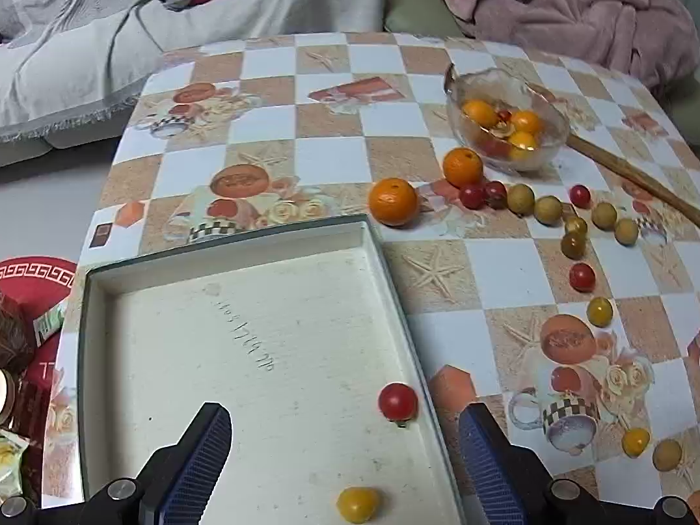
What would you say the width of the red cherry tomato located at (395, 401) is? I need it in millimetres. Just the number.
27
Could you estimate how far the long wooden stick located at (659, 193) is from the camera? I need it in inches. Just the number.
14
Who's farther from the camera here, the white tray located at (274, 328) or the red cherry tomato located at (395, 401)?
white tray
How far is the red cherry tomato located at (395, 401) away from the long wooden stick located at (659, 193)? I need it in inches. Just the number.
16
